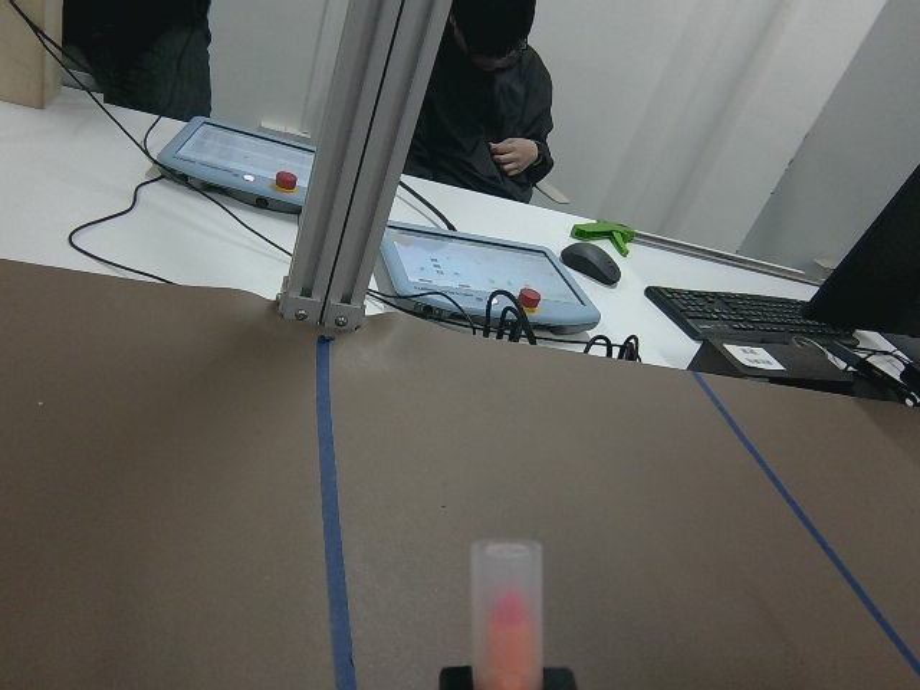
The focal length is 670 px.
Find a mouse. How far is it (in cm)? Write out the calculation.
Pixel: (582, 258)
Edges: (566, 248), (620, 273)
Apparent span = sqrt((620 - 566)**2 + (273 - 248)**2) = 60 px
Real span ~ 10.3 cm
Distance from the camera = focal length * real span / apparent span = 670 * 10.3 / 60 = 115.0 cm
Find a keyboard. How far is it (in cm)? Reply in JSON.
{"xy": [705, 315], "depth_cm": 110.1}
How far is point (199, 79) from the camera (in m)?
1.24
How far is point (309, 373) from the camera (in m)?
0.50
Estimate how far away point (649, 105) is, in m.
2.52
